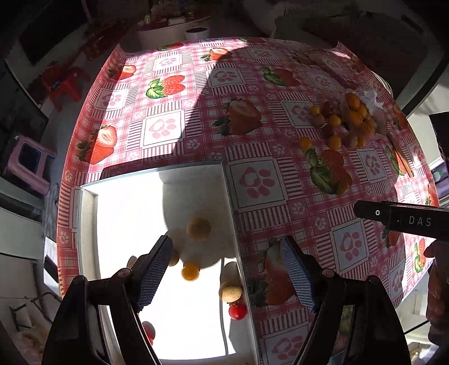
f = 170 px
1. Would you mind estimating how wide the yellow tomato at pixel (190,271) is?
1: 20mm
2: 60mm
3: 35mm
1
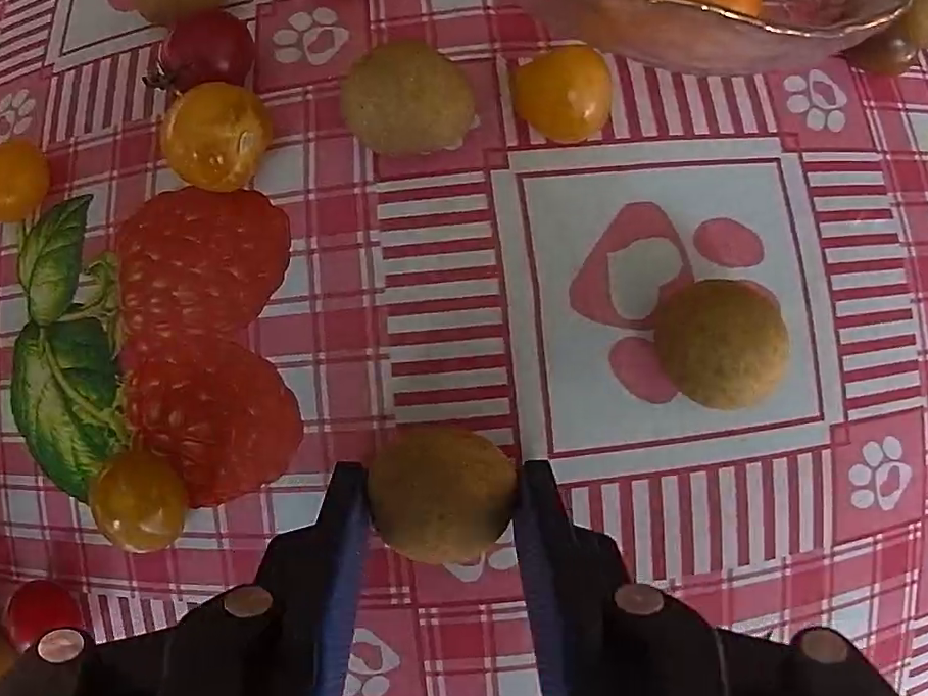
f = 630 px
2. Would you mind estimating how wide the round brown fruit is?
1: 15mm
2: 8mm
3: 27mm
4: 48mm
3
